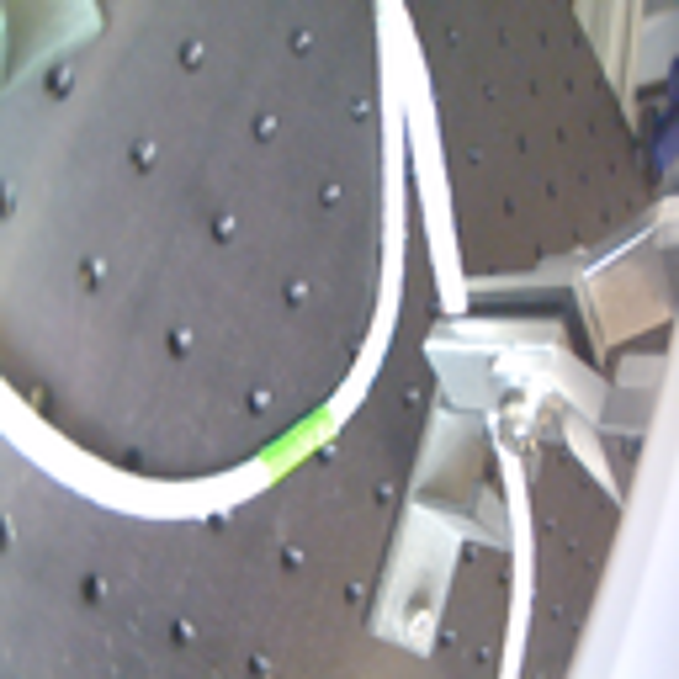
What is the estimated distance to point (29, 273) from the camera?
0.111m

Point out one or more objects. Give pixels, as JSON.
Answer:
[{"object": "green band", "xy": [299, 448]}]

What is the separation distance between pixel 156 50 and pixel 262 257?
49mm

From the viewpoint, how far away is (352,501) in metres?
0.164

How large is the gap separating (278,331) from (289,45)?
62mm

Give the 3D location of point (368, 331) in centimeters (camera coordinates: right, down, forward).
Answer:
(1.0, -0.2, 16.8)

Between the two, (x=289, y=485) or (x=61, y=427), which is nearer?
(x=61, y=427)

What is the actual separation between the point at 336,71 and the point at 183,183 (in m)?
0.058

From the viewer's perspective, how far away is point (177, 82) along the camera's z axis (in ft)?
0.433

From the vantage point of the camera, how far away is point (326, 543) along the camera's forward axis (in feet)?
0.517

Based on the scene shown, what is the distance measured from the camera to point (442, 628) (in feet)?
0.616

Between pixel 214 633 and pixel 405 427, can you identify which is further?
pixel 405 427

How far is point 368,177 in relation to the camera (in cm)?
16.9

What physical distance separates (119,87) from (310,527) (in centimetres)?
10.2

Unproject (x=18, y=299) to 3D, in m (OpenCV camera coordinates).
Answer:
(-0.069, -0.006, 0.109)

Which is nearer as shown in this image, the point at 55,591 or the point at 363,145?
the point at 55,591

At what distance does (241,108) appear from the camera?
14.3 centimetres

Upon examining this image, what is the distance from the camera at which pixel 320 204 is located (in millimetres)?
158
